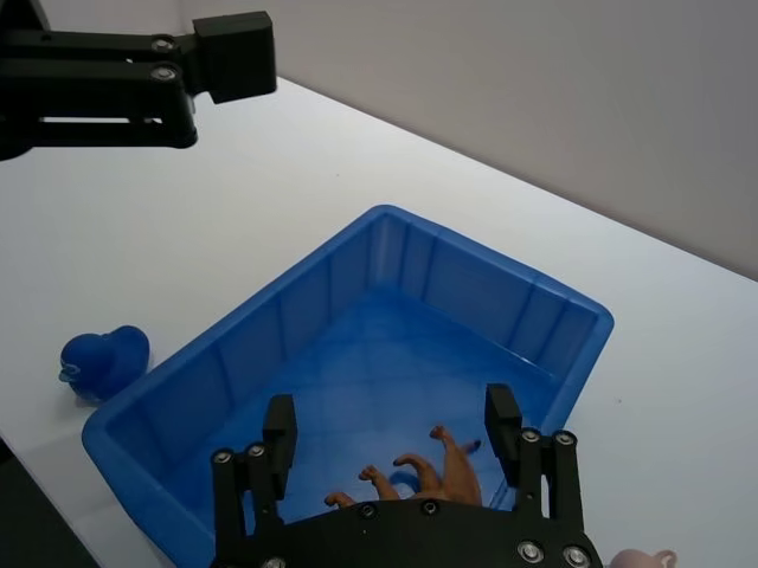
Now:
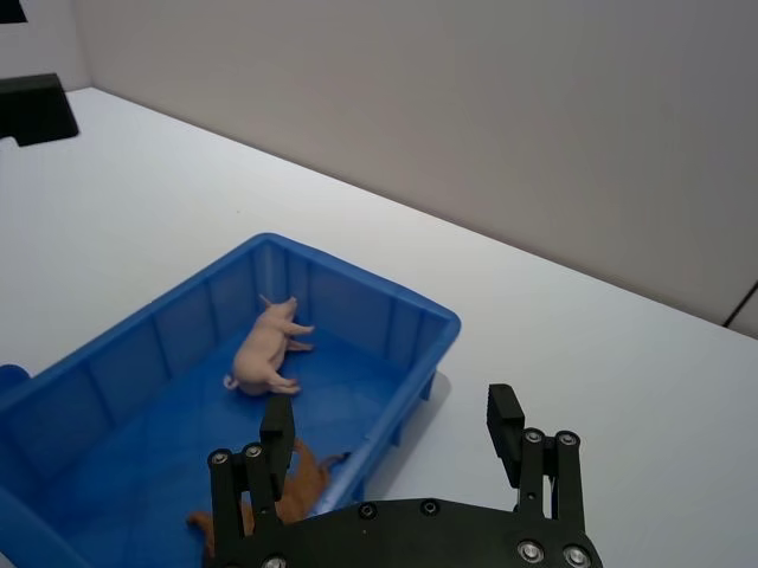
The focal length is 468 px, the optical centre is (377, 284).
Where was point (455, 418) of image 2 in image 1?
[588, 419]
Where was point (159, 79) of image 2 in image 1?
hidden
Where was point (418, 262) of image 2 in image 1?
[533, 238]
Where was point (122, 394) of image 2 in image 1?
[245, 374]
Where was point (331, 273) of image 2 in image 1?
[458, 253]
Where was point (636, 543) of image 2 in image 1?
out of view
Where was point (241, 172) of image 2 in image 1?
[336, 132]
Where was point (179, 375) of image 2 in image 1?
[295, 354]
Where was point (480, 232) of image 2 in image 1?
[599, 206]
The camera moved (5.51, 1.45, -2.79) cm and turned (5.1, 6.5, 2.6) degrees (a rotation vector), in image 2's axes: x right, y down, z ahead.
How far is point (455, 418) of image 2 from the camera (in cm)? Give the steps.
Match in image 1: (588, 419)
Lens distortion: small
With the camera's turn undone = (588, 419) rotated by (-5.1, -6.5, -2.6) degrees = (539, 450)
Disparity in x = 539 - 455 = 84 px
Pixels from centre = 539 - 377 = 162 px
Depth = (focal length * move right - pixels from centre * move ahead) / disparity = (468 * 5.51 - 162 * (-2.79)) / 84 = (2578.68 - (-451.98)) / 84 = 3030.66 / 84 = 36.1 cm
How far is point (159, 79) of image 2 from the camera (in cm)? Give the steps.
Match in image 1: hidden, so can't triangulate
Depth by eye ~ 72.2 cm
